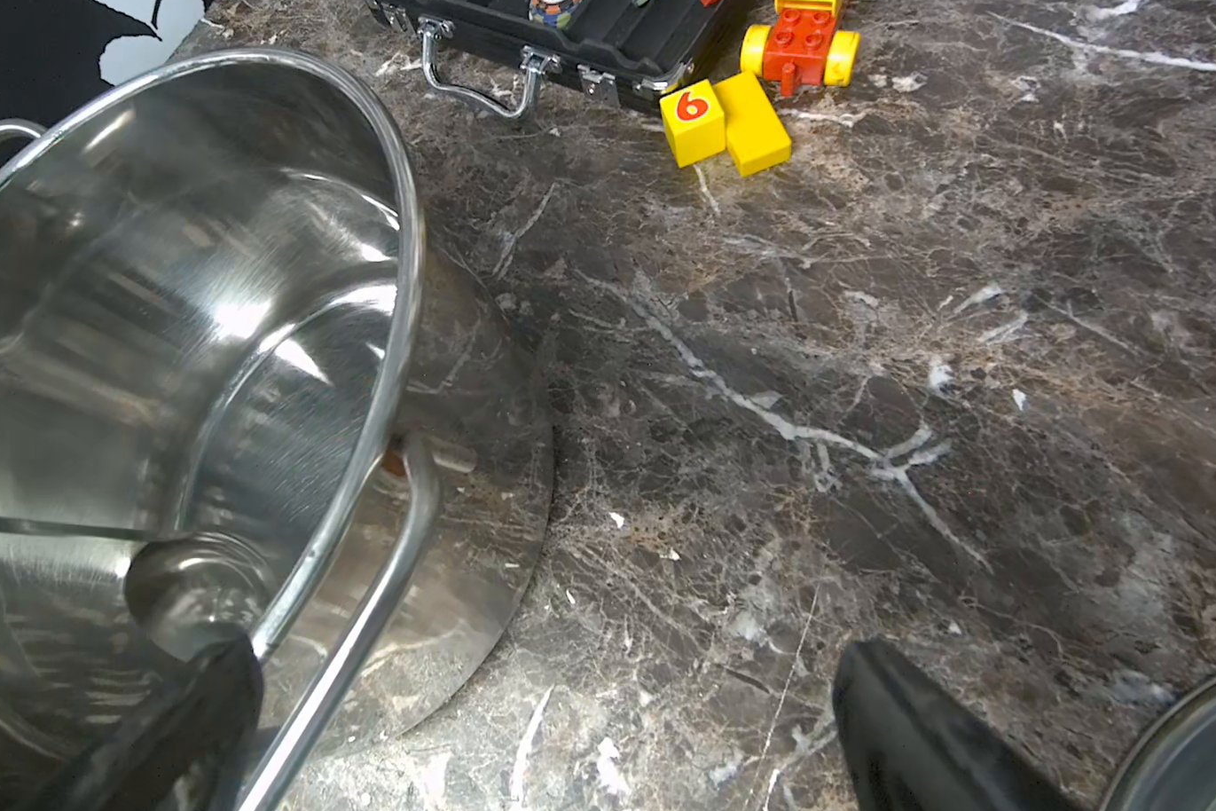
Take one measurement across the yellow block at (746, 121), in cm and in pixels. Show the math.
Actual size ≈ 6.0 cm
Edge pixels: (724, 79), (770, 166)
Apparent size = √((770 - 724)² + (166 - 79)²) = 98 px
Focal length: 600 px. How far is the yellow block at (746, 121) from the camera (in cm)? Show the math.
Distance = focal length · actual size / apparent size = 600 · 6.0 / 98 = 36.7 cm
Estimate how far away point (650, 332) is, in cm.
32.3
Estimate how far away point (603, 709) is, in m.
0.258
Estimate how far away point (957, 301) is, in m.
0.283
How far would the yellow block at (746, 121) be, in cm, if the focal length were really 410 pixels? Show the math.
Distance = focal length · actual size / apparent size = 410 · 6.0 / 98 = 25.1 cm
